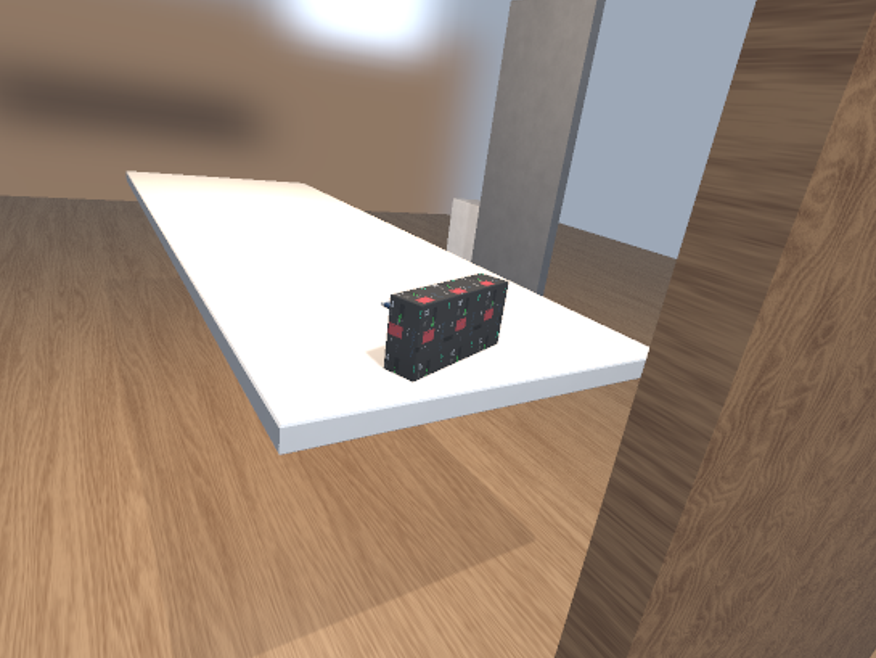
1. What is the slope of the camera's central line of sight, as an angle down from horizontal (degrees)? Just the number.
20
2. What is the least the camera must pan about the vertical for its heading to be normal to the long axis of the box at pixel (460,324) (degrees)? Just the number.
53
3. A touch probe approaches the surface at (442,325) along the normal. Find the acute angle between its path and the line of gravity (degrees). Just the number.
90
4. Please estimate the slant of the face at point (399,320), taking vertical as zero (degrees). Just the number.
0
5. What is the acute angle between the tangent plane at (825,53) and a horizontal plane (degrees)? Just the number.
90
